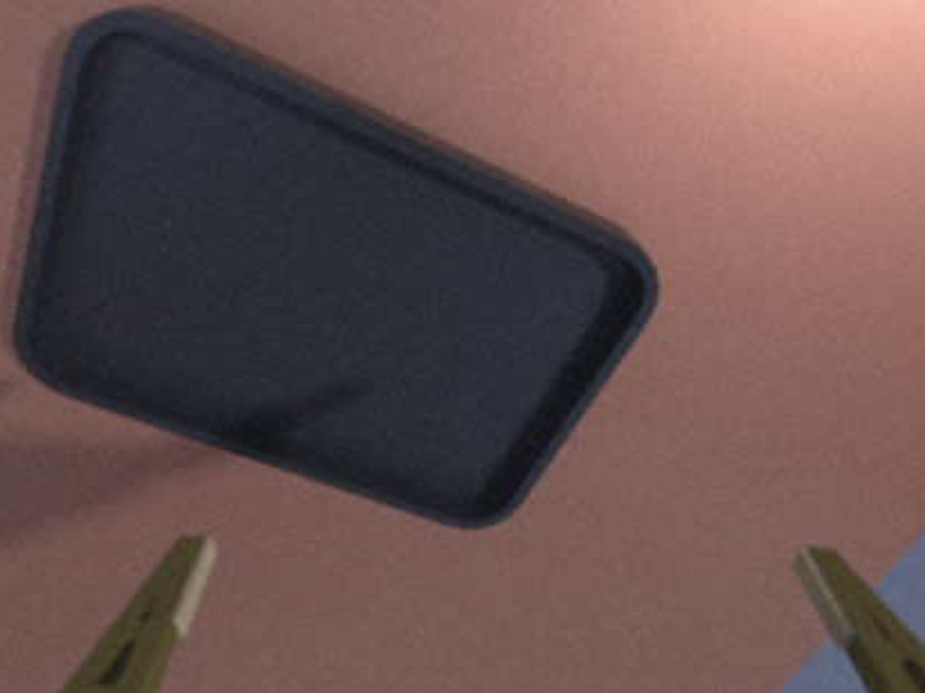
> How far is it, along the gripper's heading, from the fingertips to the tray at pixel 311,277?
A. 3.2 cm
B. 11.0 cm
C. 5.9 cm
B. 11.0 cm
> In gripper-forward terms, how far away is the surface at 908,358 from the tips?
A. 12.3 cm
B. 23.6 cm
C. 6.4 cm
A. 12.3 cm
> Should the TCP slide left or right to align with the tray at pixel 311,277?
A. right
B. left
B. left
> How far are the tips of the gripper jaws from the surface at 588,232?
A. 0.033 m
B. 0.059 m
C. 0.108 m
C. 0.108 m
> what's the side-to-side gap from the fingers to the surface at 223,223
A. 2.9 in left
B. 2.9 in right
A. 2.9 in left
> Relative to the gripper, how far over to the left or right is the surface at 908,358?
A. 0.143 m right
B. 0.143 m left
A. 0.143 m right
